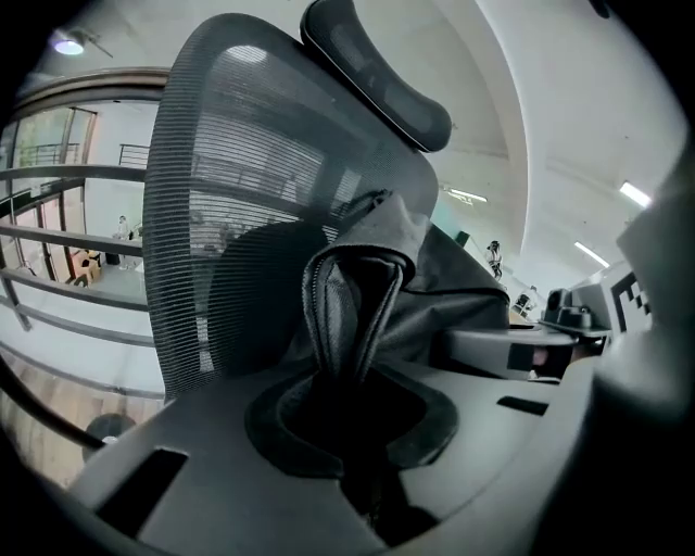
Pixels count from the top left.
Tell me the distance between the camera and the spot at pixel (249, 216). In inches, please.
5.6 in
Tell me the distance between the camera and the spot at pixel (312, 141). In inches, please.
6.3 in
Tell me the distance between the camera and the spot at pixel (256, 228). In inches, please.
6.0 in
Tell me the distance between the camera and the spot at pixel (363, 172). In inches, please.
8.7 in
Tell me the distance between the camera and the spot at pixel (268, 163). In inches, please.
5.5 in
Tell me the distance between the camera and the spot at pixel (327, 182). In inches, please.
7.5 in
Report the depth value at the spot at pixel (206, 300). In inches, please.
5.2 in
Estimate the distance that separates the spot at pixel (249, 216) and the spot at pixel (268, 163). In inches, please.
2.3 in
